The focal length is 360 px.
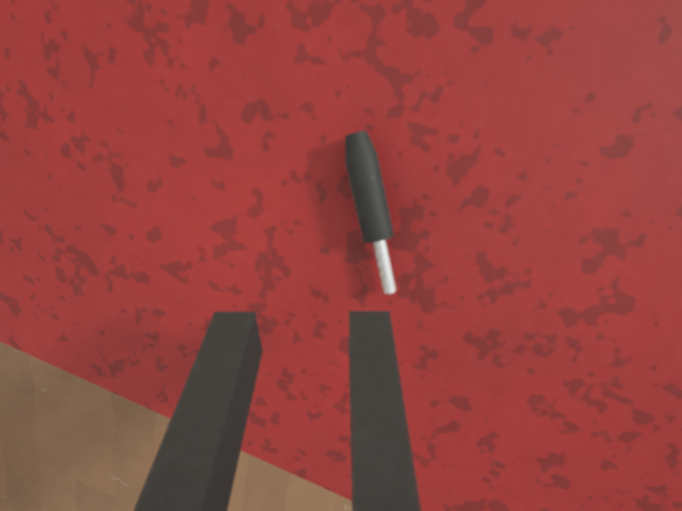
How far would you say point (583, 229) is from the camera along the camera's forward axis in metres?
0.102

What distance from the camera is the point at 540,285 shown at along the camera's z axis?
10.9cm

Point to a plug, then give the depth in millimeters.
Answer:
[370,201], 103 millimeters

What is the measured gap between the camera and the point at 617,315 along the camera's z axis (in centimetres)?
10.7

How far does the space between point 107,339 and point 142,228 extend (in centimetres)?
5.6

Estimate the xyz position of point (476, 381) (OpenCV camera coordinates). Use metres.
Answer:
(0.046, 0.042, 0.122)

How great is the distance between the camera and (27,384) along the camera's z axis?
17.4cm

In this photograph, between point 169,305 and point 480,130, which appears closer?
point 480,130

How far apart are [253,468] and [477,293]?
4.81 inches

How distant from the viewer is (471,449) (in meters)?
0.131

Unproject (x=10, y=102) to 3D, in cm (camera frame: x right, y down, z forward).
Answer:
(-11.8, -5.5, 13.1)

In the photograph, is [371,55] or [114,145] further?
[114,145]

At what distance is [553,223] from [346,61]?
74 millimetres

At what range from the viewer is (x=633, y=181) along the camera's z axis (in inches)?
3.78

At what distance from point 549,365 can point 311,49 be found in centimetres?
12.0

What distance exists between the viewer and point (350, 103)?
0.347ft

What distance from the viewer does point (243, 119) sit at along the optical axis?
0.374ft
